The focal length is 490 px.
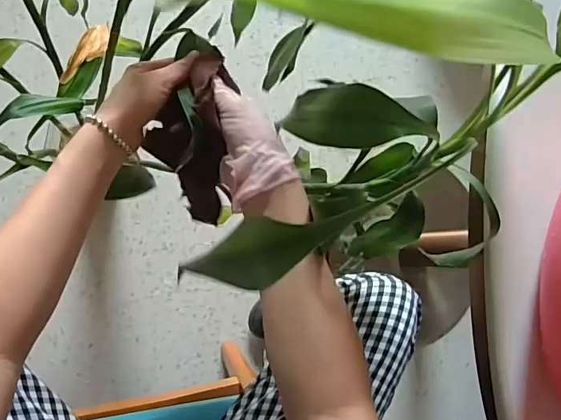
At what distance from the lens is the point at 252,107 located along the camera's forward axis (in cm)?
43.0

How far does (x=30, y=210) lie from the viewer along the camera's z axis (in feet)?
1.041

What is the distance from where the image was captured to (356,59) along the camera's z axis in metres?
1.151

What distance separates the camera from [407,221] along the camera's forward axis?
0.358 meters

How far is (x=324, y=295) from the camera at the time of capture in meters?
0.395

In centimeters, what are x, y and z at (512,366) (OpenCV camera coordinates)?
(17.7, 11.2, 32.2)

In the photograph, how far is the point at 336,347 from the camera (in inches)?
14.82

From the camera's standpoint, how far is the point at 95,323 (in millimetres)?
947

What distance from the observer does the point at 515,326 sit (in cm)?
32.2

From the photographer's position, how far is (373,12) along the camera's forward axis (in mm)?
135
